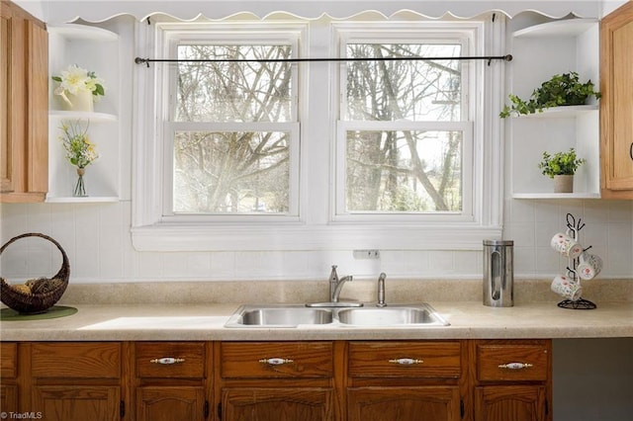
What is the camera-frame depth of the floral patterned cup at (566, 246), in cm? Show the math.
Opposite edges: (552, 237), (580, 254)
Actual span across the view ≈ 14.9 cm
Apparent span = √((580 − 552)² + (254 − 237)²) = 33 px
Focal length ≈ 570 px
Depth = focal length × actual span ÷ apparent span = 570 × 14.9 ÷ 33 = 257.4 cm
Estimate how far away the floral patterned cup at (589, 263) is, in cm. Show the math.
Opposite edges: (587, 250), (587, 280)
Actual span across the view ≈ 13.8 cm
Apparent span = 280 − 250 = 30 px
Depth = focal length × actual span ÷ apparent span = 570 × 13.8 ÷ 30 = 262.2 cm
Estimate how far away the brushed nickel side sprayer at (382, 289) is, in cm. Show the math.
Opposite edges: (381, 272), (381, 307)
Actual span across the view ≈ 16.4 cm
Apparent span = 307 − 272 = 35 px
Depth = focal length × actual span ÷ apparent span = 570 × 16.4 ÷ 35 = 267.1 cm
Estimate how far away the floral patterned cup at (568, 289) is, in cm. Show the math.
Opposite edges: (552, 280), (581, 295)
Actual span across the view ≈ 14.9 cm
Apparent span = √((581 − 552)² + (295 − 280)²) = 33 px
Depth = focal length × actual span ÷ apparent span = 570 × 14.9 ÷ 33 = 257.4 cm
